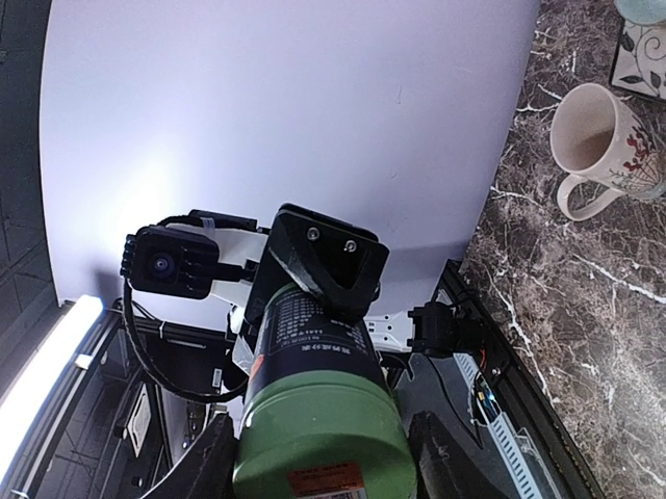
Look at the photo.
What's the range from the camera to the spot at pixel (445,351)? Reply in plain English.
Roughly 53.4 cm.
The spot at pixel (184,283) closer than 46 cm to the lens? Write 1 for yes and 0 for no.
1
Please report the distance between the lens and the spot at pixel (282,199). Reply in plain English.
Around 67.4 cm.
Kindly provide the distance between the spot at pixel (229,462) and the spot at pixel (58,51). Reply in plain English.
My estimate is 77.5 cm.
